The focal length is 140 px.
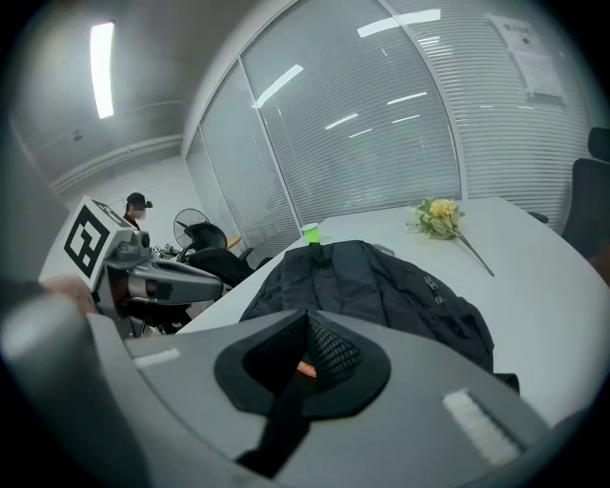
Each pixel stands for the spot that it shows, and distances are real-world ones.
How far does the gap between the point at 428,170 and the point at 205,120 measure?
2335 millimetres

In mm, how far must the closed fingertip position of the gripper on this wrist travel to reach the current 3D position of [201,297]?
105

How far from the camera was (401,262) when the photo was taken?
22.0 cm

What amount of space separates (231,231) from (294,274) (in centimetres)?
202.8

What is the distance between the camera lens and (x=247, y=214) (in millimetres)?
1582

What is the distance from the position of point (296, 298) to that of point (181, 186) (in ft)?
9.920

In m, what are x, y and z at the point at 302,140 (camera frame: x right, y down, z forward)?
(-0.028, -0.662, 0.847)

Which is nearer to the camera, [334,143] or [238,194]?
[334,143]

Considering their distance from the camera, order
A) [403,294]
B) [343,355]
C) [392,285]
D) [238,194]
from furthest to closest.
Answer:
[238,194] > [392,285] > [403,294] > [343,355]

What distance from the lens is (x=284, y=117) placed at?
825 mm

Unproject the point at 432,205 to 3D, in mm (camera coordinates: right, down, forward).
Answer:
(373, -103, 343)

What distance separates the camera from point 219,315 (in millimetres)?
338

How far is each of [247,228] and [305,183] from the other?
41.39 inches

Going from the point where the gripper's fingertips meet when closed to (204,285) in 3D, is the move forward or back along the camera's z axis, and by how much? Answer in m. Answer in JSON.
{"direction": "forward", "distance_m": 0.024}

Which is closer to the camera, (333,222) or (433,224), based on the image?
(433,224)

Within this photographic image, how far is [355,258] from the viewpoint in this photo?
27.6cm

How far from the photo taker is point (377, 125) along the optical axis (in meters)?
0.582

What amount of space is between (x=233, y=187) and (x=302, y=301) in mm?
1683

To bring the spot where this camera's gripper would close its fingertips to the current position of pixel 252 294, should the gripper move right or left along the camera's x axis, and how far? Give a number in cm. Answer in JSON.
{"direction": "left", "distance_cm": 15.3}

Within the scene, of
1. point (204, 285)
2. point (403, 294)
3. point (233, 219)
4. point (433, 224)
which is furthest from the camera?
point (233, 219)

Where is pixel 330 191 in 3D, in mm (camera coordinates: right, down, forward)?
(155, -323, 916)

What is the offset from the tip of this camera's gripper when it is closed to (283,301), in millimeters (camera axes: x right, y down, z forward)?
(-37, 63, 149)

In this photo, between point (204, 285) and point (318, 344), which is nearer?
point (318, 344)

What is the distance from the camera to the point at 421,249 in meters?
0.319

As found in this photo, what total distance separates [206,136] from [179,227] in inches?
58.93

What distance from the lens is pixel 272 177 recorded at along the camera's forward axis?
1143 mm

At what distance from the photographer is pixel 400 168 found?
2.044 ft
